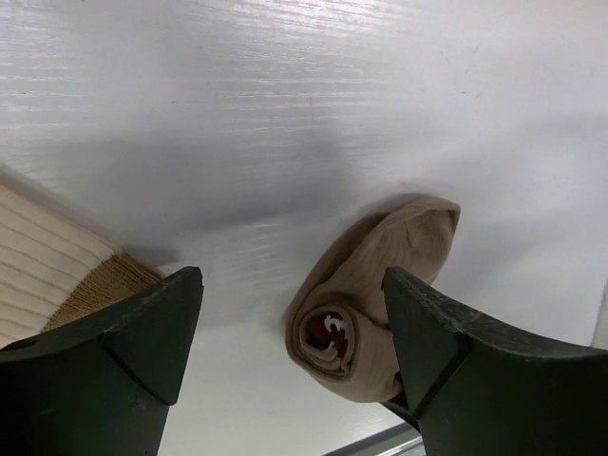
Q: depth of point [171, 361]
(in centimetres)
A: about 11.6 centimetres
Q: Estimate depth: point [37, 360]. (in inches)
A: about 2.4 inches
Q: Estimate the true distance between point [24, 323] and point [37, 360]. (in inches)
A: about 3.8 inches
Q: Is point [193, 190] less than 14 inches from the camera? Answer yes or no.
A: yes
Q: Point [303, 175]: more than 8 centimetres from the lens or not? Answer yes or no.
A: yes
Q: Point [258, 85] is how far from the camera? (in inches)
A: about 5.5 inches
